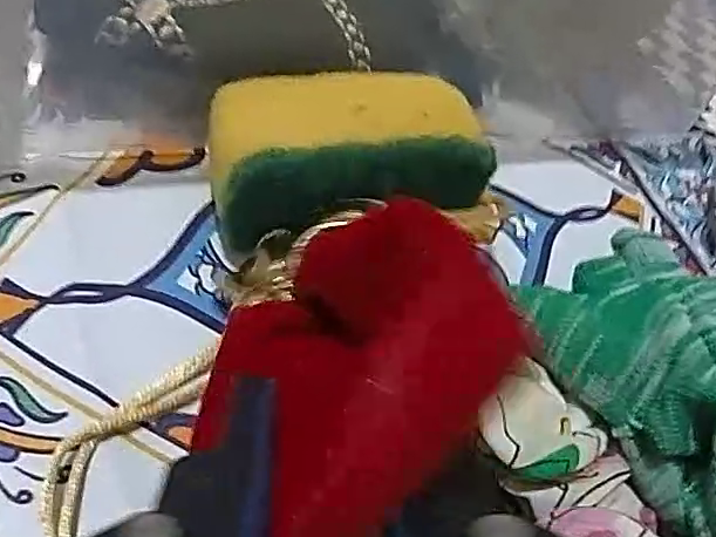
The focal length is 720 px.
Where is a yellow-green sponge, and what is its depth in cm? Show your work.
Position in the image: (347, 149)
Endpoints: (210, 177), (477, 116)
Span in the image = sqrt((477 - 210)^2 + (177 - 116)^2) = 274 px
Real span ≈ 6.4 cm
Distance from the camera = focal length * real span / span in the image = 720 * 6.4 / 274 = 16.8 cm
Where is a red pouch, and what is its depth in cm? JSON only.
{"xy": [370, 383], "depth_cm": 10.5}
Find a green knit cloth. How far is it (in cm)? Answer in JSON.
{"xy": [693, 372], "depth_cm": 13.2}
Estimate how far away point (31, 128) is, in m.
0.162
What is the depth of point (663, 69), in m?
0.213
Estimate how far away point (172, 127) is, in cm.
17.8
